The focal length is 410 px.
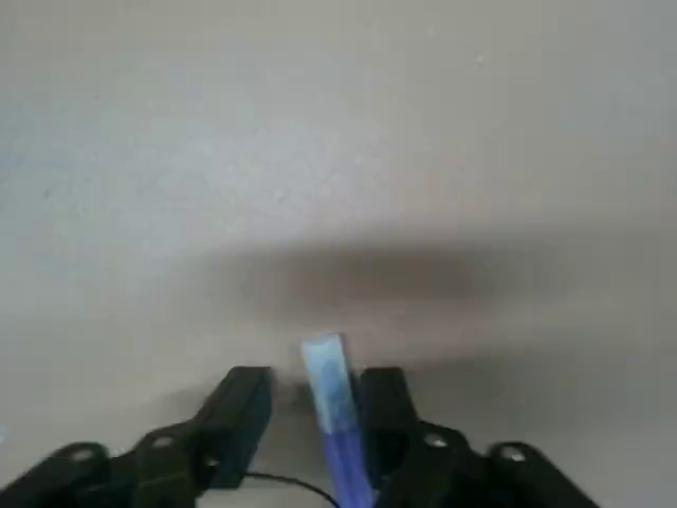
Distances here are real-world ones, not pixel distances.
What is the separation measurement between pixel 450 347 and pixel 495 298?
2.7cm

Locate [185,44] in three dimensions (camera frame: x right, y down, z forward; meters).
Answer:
(-0.061, -0.083, 0.158)

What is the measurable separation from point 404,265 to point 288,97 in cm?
8.0

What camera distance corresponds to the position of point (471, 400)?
0.555ft

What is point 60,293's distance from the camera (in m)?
0.166

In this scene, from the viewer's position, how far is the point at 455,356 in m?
0.168

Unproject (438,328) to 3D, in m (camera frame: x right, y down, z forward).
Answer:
(0.039, 0.029, 0.167)

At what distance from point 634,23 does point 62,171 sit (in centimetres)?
23.1

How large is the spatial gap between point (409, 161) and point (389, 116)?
0.019m

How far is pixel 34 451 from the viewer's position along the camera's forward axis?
171mm

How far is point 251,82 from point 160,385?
0.128m

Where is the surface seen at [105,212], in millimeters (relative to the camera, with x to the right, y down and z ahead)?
(-95, -19, 163)

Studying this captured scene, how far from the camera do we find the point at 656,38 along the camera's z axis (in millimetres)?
158

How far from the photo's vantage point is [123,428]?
0.558 feet

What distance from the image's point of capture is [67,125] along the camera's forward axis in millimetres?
160

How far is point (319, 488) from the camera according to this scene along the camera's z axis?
0.563 ft

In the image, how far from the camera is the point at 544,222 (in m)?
0.163

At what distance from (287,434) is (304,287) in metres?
0.062
